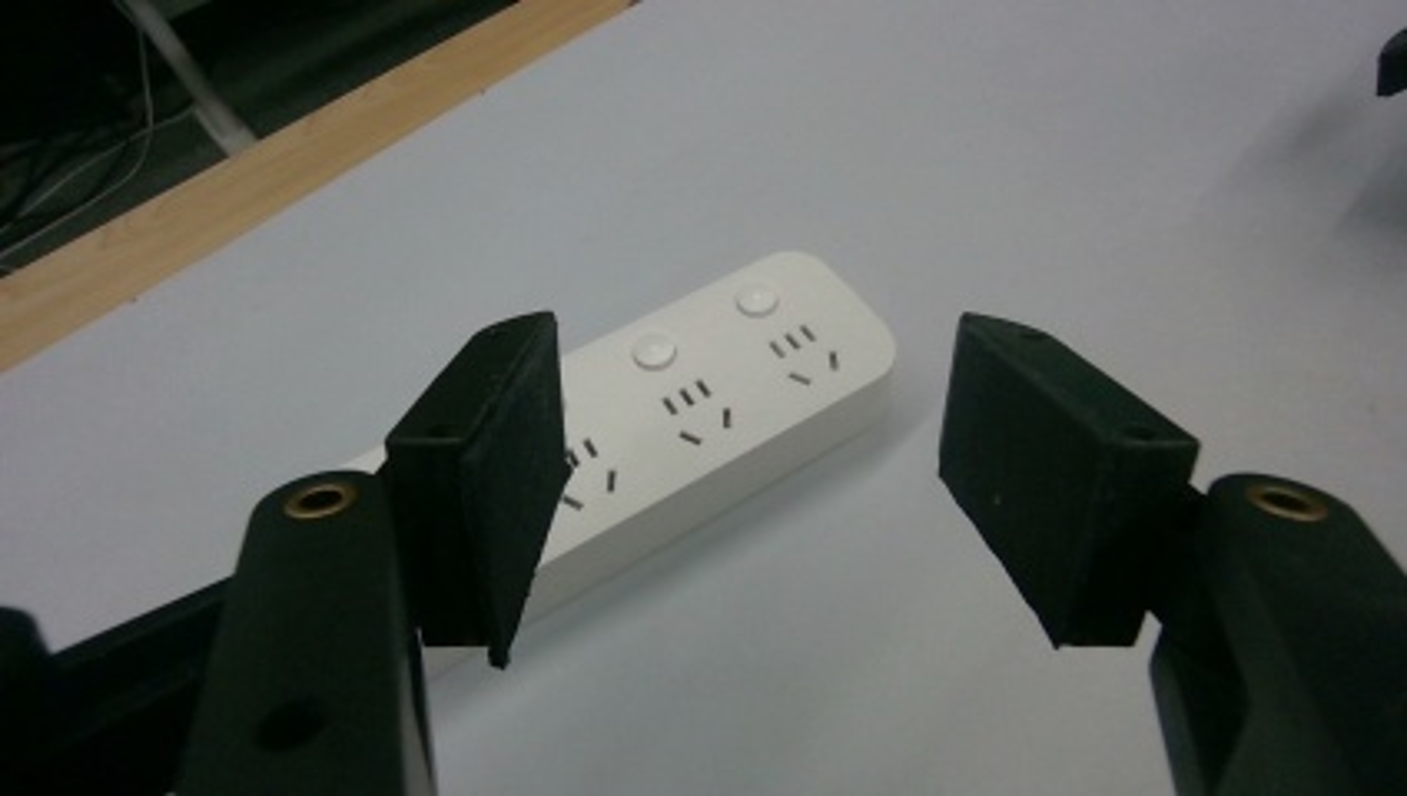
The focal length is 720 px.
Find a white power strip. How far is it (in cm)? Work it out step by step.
Location: (735, 383)
Edge pixels: (621, 328), (725, 505)
Size in pixels = sqrt((725 - 621)**2 + (505 - 328)**2) = 205 px
Real size ~ 7.2 cm
Depth = focal length * real size / size in pixels = 720 * 7.2 / 205 = 25.3 cm
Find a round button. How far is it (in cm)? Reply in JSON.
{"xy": [758, 300], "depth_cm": 25.7}
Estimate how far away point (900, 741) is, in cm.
20.6
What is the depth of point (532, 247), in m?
0.331
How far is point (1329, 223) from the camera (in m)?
0.301
